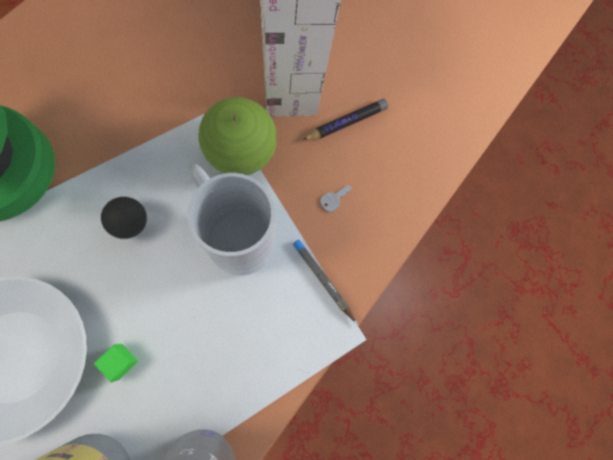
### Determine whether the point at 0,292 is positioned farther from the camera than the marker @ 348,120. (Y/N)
N

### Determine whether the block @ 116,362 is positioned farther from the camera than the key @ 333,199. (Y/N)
N

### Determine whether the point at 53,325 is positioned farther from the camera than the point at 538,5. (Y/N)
N

